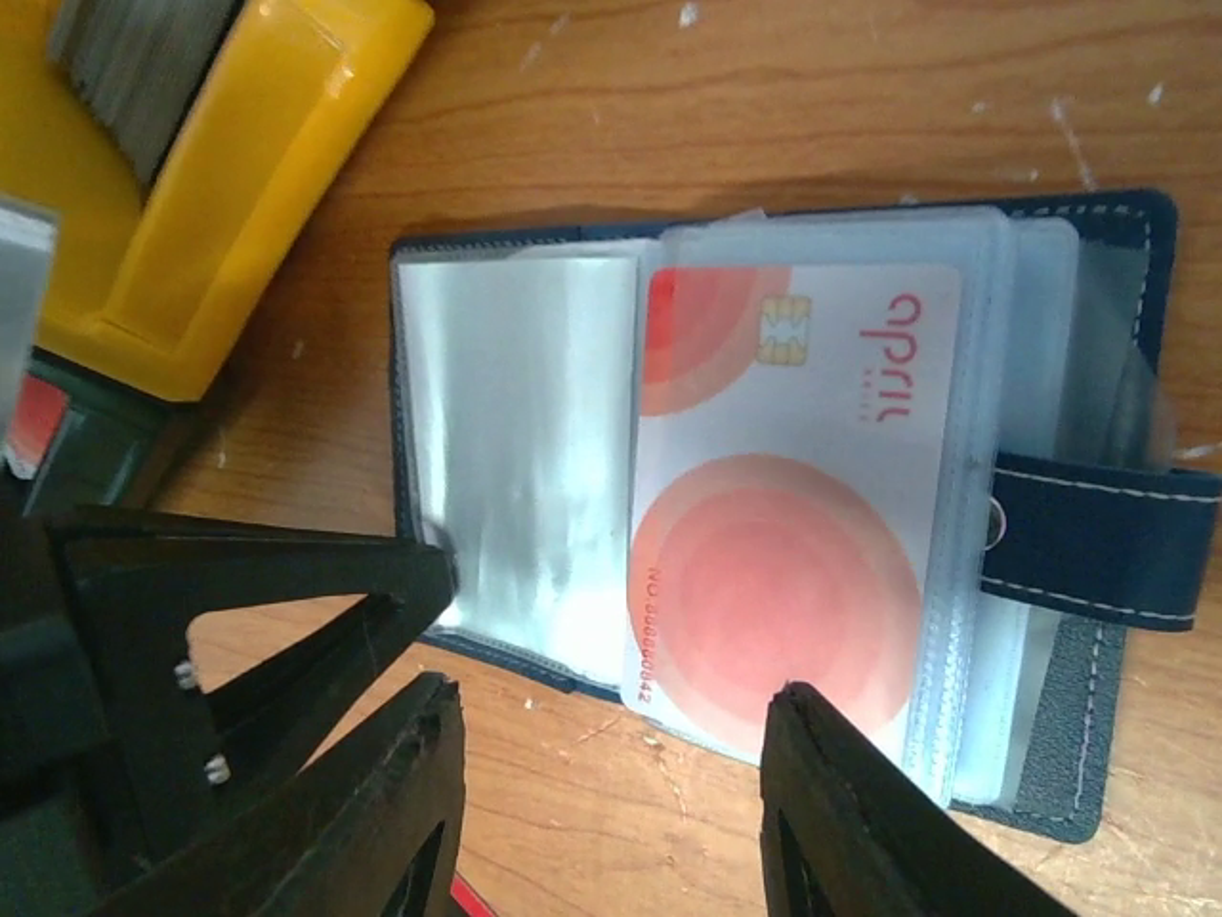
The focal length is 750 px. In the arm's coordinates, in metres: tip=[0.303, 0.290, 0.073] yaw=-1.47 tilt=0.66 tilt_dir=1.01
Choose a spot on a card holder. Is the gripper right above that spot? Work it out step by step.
Card holder: pixel (1100, 545)
Where the gripper would land: (761, 611)
Gap right in the picture ≈ 0.051 m
Gap up in the picture ≈ 0.018 m
Picture right, in the arm's axes = (cos(yaw), sin(yaw)) = (cos(-1.47), sin(-1.47)) = (0.101, -0.995)
Picture up, in the arm's axes = (-sin(yaw), cos(yaw)) = (0.995, 0.101)
Move = gap right * picture right + gap up * picture up = 0.051 * (0.101, -0.995) + 0.018 * (0.995, 0.101) = (0.023, -0.049) m
Target = tip + move = (0.303, 0.290) + (0.023, -0.049) = (0.326, 0.241) m
Length of the move = sqrt(0.023^2 + (-0.049)^2) = 0.054 m
Lined up (within 0.02 m)? 0.054 >= 0.02, so no
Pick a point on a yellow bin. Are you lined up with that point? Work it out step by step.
Yellow bin: pixel (159, 277)
Where the gripper would land: (761, 611)
Gap right in the picture ≈ -0.136 m
Gap up in the picture ≈ 0.067 m
Picture right, in the arm's axes = (cos(yaw), sin(yaw)) = (cos(-1.47), sin(-1.47)) = (0.101, -0.995)
Picture up, in the arm's axes = (-sin(yaw), cos(yaw)) = (0.995, 0.101)
Move = gap right * picture right + gap up * picture up = -0.136 * (0.101, -0.995) + 0.067 * (0.995, 0.101) = (0.053, 0.142) m
Target = tip + move = (0.303, 0.290) + (0.053, 0.142) = (0.356, 0.432) m
Length of the move = sqrt(0.053^2 + 0.142^2) = 0.152 m
Lined up (within 0.02 m)? 0.152 >= 0.02, so no
